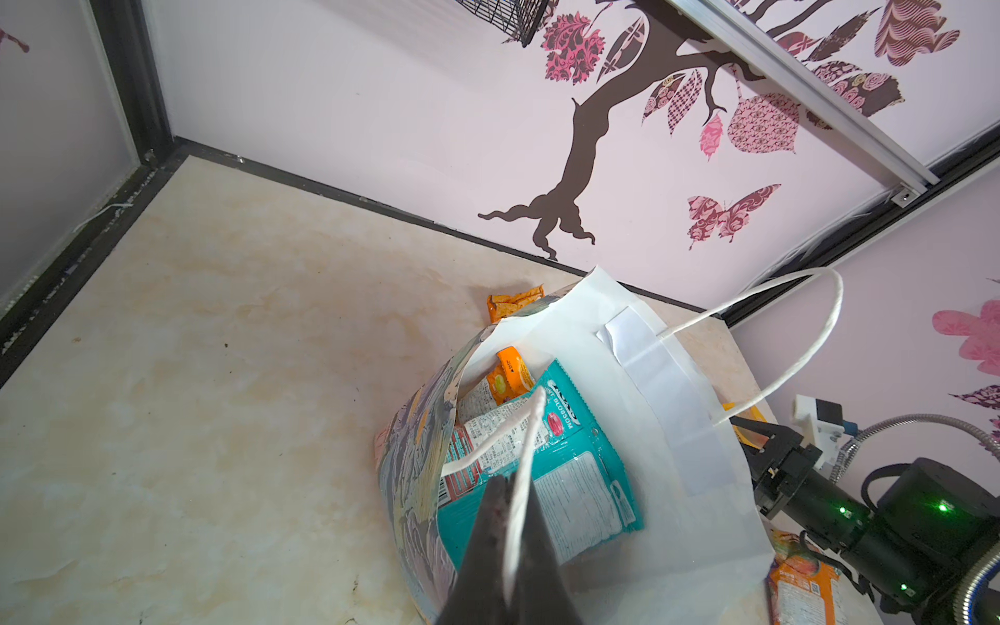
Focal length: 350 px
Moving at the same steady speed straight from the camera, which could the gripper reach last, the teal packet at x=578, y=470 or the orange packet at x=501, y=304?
the orange packet
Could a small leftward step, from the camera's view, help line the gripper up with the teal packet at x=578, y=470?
no
